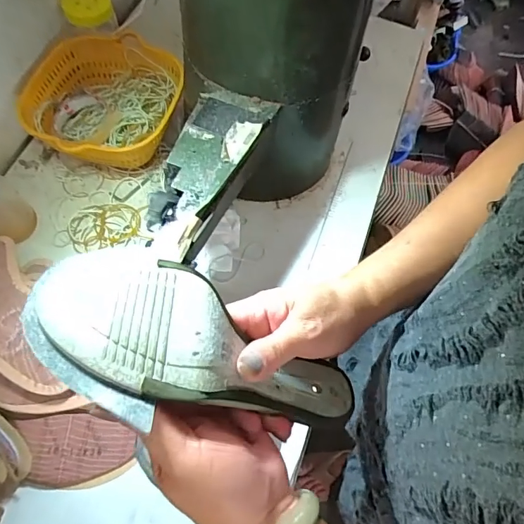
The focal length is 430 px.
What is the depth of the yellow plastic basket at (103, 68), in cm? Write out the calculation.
Edge pixels: (32, 71), (163, 137)
True size ≈ 21.6 cm
Size in the image = sqrt((163 - 32)^2 + (137 - 71)^2) = 147 px
Depth = focal length * true size / size in the image = 430 * 21.6 / 147 = 63.2 cm
